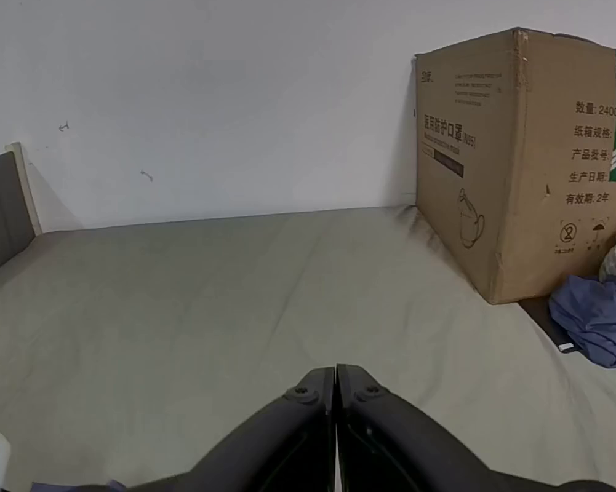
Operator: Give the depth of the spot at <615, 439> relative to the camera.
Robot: roughly 287 mm
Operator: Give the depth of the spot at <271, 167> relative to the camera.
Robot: roughly 1126 mm
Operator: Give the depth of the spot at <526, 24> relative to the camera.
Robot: roughly 869 mm
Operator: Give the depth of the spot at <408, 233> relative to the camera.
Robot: roughly 931 mm
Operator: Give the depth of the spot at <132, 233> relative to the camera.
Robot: roughly 1100 mm
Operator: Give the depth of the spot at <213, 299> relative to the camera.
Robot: roughly 707 mm
